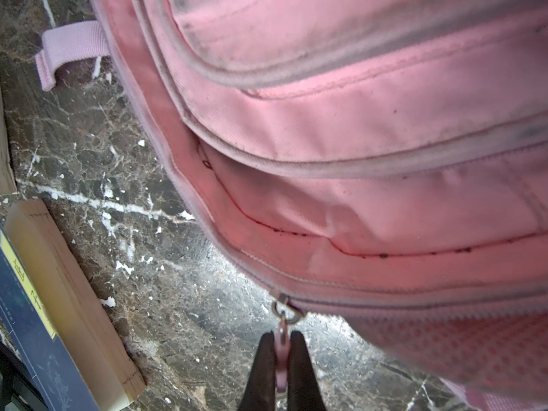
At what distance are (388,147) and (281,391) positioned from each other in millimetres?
81

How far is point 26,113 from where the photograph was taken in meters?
0.211

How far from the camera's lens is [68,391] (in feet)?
0.692

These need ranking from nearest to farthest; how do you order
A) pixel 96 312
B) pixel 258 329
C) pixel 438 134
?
pixel 438 134 → pixel 258 329 → pixel 96 312

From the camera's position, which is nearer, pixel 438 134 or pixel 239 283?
pixel 438 134

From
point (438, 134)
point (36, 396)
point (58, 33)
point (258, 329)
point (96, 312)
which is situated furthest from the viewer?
point (36, 396)

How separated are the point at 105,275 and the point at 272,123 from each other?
0.648 ft

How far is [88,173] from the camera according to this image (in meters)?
0.193

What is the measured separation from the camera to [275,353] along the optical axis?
0.243 feet

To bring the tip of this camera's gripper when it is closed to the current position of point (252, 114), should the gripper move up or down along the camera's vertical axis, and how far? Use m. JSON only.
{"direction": "up", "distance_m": 0.089}

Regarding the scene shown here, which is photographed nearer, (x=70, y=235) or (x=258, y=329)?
(x=258, y=329)

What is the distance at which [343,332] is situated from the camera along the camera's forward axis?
0.133m

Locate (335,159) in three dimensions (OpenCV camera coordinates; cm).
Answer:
(2.5, -1.7, 9.2)

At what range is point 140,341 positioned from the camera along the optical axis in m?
0.194

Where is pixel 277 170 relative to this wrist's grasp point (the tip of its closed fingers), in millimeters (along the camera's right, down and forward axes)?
(0, -67, 8)

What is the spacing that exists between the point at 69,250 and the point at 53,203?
4.2 cm

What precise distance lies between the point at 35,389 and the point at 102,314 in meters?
0.169

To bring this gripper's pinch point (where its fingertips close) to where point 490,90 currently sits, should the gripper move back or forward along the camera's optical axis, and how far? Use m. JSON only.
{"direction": "back", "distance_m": 0.021}

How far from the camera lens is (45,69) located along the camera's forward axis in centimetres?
18.9

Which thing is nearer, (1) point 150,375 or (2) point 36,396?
(1) point 150,375

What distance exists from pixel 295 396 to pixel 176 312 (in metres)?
0.146

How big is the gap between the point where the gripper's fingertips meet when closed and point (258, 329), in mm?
66

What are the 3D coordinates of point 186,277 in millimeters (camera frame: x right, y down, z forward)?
(-64, 50, 169)

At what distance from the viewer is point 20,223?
198 mm

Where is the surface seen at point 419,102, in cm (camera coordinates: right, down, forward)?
(4.9, -3.3, 7.8)

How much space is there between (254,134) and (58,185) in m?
0.211

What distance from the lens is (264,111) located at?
9.6cm
